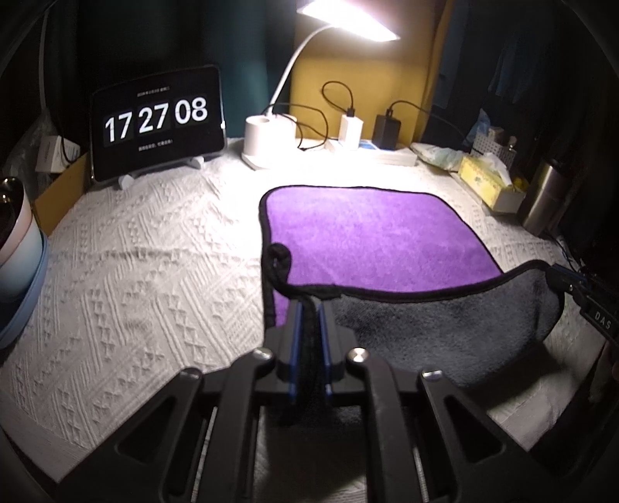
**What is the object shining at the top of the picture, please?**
A desk lamp

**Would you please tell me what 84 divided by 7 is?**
12

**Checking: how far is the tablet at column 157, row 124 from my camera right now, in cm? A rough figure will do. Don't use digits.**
thirty-one centimetres

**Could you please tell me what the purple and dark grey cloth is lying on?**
The cloth is lying on a table covered with a white textured tablecloth.

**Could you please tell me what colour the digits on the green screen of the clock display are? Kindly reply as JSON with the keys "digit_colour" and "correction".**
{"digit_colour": "white", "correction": "The screen's background is black, not green."}

